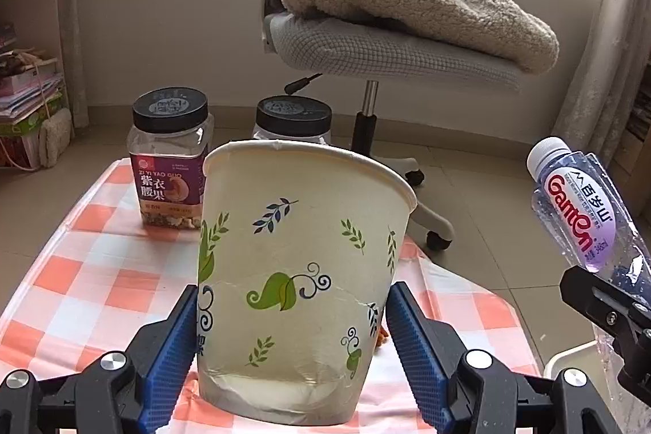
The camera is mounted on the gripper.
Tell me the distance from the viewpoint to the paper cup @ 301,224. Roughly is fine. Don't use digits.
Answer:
Ninety-five millimetres.
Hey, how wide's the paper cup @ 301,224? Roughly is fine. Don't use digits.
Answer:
Fifty-eight millimetres.
